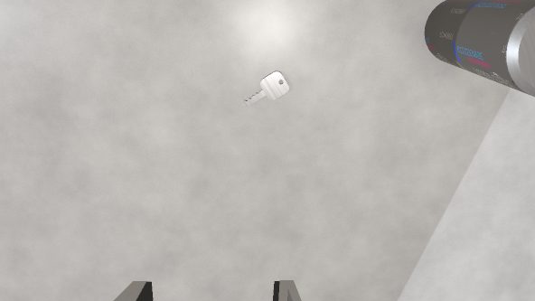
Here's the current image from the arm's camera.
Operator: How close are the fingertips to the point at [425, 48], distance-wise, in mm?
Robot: 298
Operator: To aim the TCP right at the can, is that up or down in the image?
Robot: up
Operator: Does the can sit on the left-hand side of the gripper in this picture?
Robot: no
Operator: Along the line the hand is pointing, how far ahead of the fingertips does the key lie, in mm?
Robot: 259
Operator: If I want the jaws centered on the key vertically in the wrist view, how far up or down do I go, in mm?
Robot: 3 up
